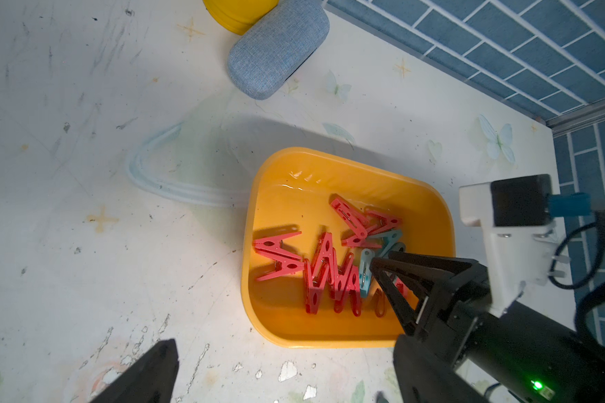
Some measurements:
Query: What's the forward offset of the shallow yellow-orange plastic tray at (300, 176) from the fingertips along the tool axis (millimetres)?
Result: Around 192 mm to go.
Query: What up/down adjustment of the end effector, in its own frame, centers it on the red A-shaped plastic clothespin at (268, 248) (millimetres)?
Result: You'd move 60 mm down.
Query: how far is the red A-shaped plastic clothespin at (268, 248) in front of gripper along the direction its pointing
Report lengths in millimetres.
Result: About 142 mm, forward only.
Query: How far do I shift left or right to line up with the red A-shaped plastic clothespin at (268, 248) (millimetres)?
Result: Roughly 19 mm left.
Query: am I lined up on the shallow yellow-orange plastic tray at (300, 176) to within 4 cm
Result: Yes
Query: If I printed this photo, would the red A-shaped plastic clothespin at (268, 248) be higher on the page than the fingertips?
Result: Yes.
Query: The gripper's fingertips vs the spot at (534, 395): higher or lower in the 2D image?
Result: The gripper's fingertips are higher in the 2D image.
